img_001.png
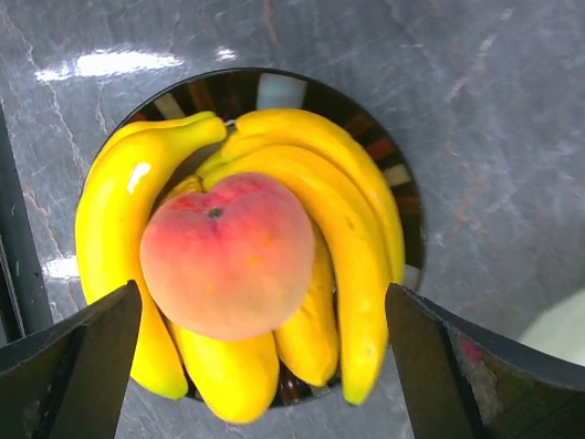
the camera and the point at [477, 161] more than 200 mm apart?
yes
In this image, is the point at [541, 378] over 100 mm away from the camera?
no
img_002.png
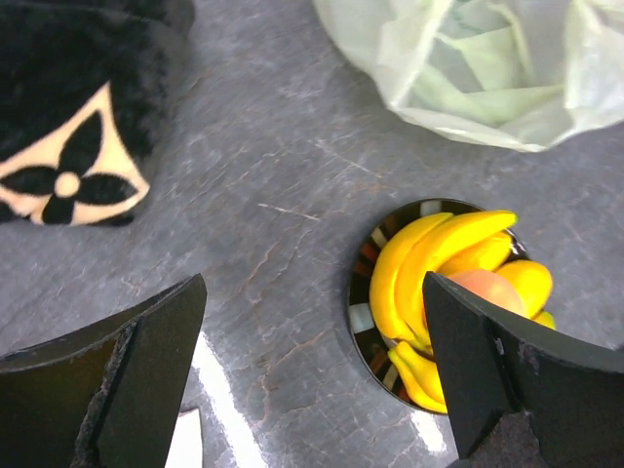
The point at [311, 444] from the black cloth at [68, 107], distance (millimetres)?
373
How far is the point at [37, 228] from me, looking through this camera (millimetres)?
360
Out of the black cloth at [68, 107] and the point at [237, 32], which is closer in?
black cloth at [68, 107]
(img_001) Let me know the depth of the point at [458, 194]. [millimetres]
301
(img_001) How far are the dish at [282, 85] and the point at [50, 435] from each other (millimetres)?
217
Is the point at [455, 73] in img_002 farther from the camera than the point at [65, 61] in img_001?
yes
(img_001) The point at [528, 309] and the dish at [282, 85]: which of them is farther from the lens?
point at [528, 309]
